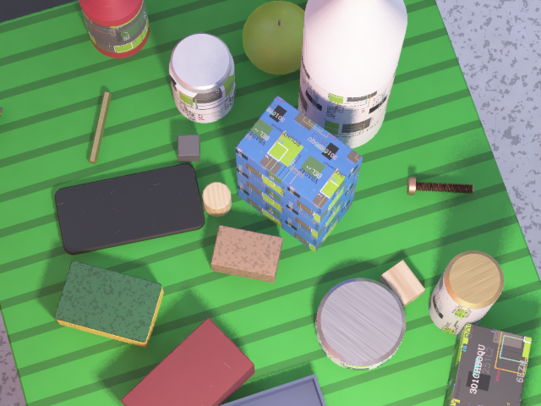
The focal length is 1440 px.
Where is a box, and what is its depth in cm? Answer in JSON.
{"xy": [246, 254], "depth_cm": 138.1}
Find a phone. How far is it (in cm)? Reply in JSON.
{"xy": [129, 209], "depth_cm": 141.7}
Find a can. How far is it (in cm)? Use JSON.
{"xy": [360, 324], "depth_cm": 136.1}
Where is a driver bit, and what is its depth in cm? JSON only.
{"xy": [100, 128], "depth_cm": 144.0}
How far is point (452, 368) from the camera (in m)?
1.361
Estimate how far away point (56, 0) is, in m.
2.146
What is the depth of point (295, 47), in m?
1.409
